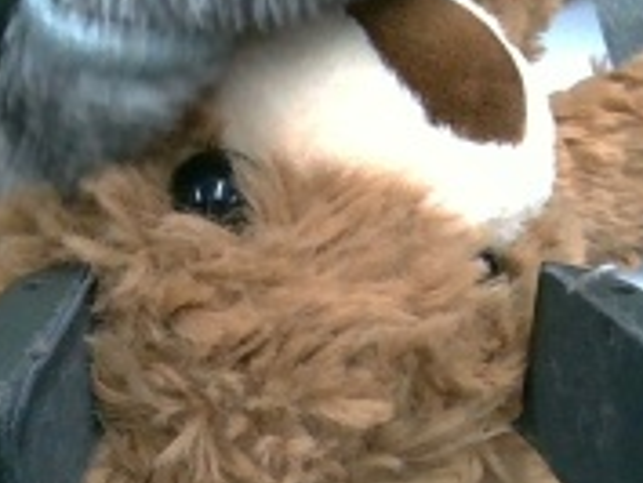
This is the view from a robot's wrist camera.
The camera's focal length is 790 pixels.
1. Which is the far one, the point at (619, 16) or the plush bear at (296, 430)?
The point at (619, 16).
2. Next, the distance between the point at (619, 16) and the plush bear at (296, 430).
~142.9 centimeters.
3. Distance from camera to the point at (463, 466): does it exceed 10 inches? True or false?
False.
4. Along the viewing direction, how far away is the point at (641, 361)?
~7.7 centimeters.
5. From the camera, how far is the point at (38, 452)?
~6.8 centimeters.
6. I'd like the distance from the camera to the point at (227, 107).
~10.5 centimeters.
